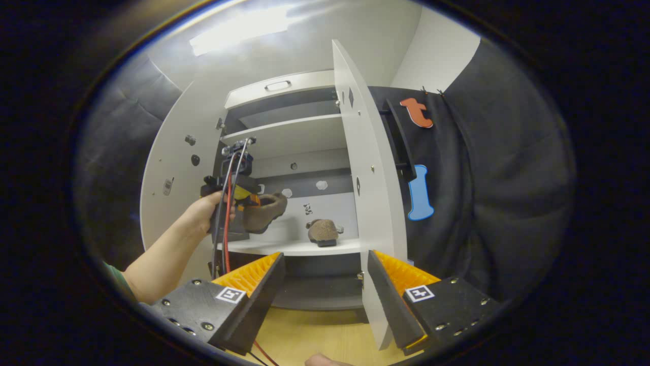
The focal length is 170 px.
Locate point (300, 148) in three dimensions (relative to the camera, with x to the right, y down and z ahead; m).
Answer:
(-0.114, -0.195, 0.708)

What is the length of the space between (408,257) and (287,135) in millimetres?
855

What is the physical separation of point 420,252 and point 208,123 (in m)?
1.15

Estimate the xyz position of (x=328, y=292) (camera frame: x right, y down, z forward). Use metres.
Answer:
(0.009, 0.422, 0.467)

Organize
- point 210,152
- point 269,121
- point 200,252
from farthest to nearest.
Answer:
1. point 269,121
2. point 210,152
3. point 200,252

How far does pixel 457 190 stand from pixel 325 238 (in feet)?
2.63

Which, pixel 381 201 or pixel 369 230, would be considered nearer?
pixel 381 201

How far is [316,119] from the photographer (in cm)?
50.1

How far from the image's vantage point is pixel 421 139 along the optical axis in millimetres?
771

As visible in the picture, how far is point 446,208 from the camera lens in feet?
2.29

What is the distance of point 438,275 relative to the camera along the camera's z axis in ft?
2.10

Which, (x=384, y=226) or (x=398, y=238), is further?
(x=384, y=226)

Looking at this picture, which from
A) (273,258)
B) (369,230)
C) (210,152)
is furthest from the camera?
(210,152)

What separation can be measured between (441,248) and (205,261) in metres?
1.05

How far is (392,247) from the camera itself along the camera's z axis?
0.13m

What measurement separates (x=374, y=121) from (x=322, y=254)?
36.5 cm

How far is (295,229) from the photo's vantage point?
0.67 m

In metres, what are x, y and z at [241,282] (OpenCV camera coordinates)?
(-0.058, 0.073, 0.082)

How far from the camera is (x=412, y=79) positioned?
1208 mm

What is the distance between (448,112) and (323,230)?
3.818 feet

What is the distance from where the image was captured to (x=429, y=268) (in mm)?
657

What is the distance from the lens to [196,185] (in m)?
0.39

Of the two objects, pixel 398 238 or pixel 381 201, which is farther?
pixel 381 201
